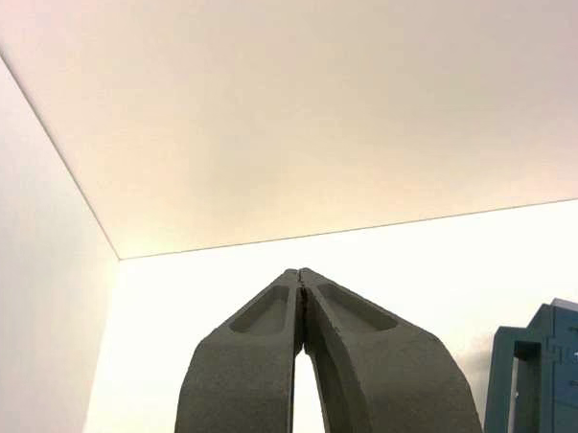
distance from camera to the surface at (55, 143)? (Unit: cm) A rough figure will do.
Around 50 centimeters
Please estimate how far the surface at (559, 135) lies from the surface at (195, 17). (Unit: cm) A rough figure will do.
Around 47 centimeters
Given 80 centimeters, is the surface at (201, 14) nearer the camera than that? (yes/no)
Yes
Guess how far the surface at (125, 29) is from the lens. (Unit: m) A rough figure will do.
Around 0.41 meters
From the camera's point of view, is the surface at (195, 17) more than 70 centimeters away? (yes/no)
No
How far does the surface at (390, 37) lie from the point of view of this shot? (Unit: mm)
Around 441 millimeters
